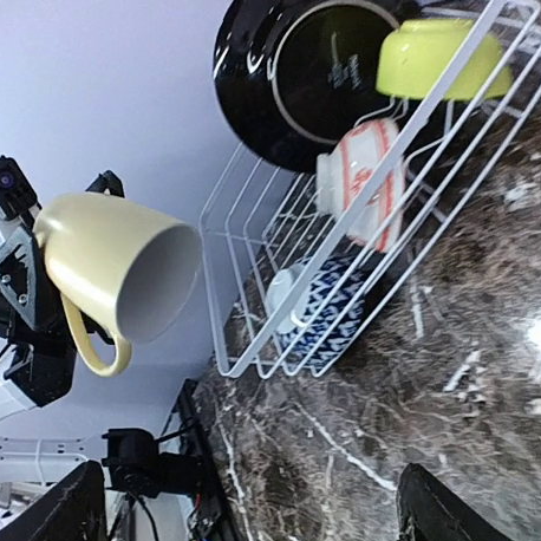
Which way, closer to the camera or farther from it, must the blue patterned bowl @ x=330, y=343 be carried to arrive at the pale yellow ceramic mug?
Closer.
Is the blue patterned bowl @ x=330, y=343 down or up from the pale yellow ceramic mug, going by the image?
Down.
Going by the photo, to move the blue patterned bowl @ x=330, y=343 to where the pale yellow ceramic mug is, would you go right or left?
Left.
